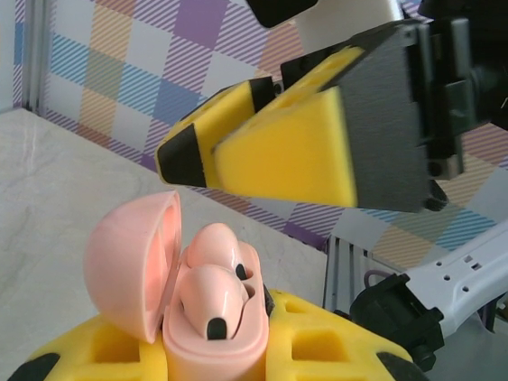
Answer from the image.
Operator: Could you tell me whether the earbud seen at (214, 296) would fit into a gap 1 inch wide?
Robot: yep
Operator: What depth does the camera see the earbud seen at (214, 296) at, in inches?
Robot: Roughly 2.5 inches.
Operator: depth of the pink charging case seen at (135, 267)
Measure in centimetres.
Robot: That's 5.9 centimetres.
